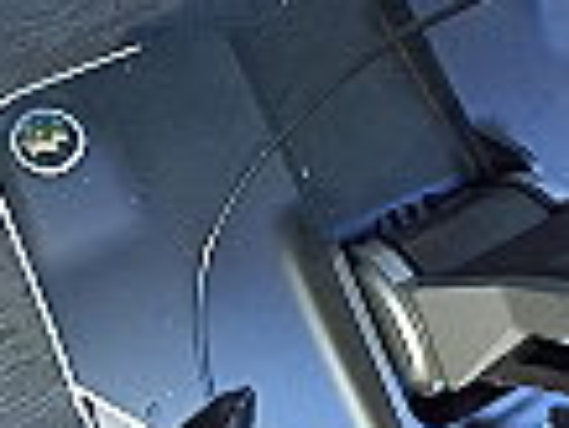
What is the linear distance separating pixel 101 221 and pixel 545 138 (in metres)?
0.432

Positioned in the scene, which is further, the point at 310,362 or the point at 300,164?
the point at 300,164

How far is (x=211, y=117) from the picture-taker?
0.419 meters

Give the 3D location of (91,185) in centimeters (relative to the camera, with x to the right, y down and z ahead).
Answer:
(-15.6, -2.3, 39.0)

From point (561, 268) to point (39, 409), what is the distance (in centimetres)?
63.9

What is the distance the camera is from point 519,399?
0.380m

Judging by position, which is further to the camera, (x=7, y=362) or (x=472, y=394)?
(x=7, y=362)

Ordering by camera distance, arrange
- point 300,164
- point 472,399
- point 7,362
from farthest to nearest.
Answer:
point 7,362 > point 300,164 > point 472,399

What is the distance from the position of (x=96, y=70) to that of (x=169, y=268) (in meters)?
0.182

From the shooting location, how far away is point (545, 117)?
47.1 cm

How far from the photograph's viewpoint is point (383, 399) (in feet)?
1.193

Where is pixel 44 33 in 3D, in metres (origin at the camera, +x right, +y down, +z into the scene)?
(-0.323, -0.243, 0.651)

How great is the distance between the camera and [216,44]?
0.434 meters

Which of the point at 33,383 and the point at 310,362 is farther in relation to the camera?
the point at 33,383

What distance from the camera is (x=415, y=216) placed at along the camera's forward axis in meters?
0.452

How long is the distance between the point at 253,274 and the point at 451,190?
22.0cm

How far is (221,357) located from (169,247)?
0.324ft

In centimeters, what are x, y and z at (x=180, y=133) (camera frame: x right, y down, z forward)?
(-9.0, -7.0, 41.2)

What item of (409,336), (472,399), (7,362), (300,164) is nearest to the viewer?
(409,336)

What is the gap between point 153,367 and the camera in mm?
373

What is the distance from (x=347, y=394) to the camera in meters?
0.374

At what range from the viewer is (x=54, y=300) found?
1.222 ft

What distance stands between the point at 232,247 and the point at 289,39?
23.7 cm
